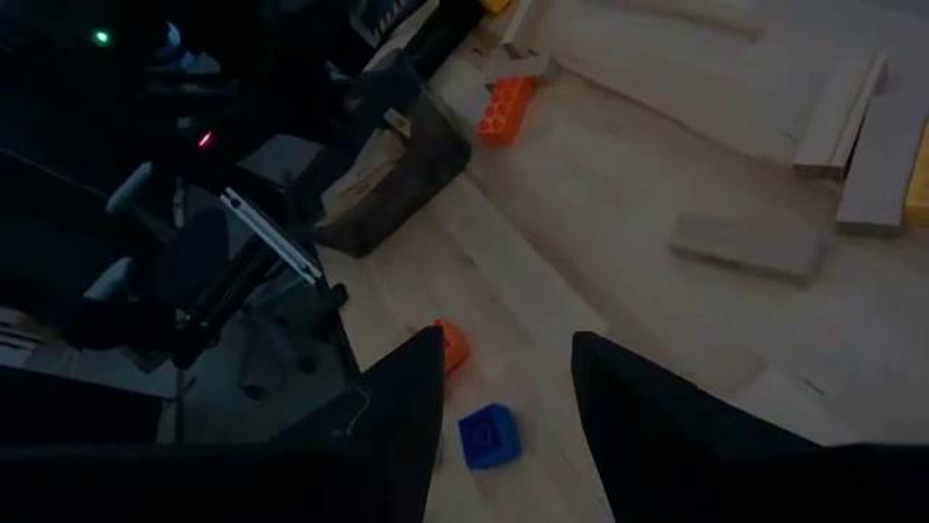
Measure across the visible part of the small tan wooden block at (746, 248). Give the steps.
Physical size ≈ 2.8 cm
Edges: (742, 268), (754, 222)
Size in pixels = √((754 − 742)² + (268 − 222)²) = 48 px
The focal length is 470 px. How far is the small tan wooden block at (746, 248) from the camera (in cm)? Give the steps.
Distance = focal length × physical size ÷ size in pixels = 470 × 2.8 ÷ 48 = 27.4 cm
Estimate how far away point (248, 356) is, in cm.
226.3
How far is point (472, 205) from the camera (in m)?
0.441
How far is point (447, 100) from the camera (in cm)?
54.5
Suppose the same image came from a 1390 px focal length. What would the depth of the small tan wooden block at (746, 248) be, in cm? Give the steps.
Distance = focal length × physical size ÷ size in pixels = 1390 × 2.8 ÷ 48 = 81.1 cm
